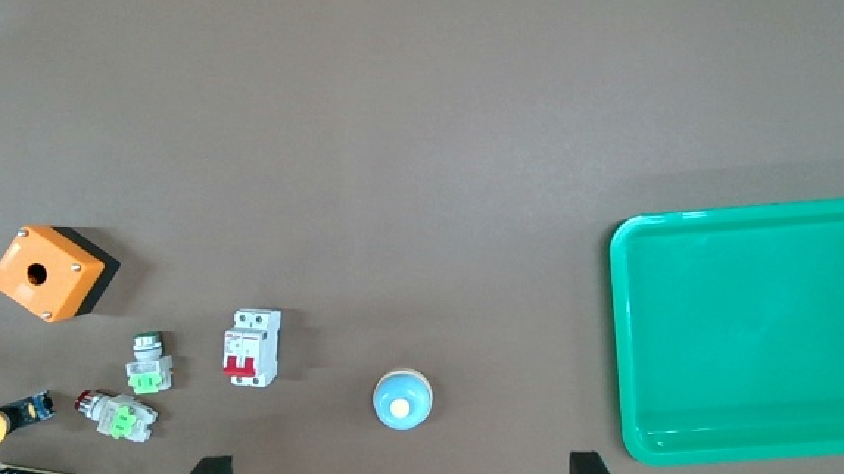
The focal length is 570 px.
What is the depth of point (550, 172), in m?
0.61
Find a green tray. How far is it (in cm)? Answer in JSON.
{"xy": [762, 314], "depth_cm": 60.8}
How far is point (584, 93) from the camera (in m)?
0.60
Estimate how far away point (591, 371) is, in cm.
61.8
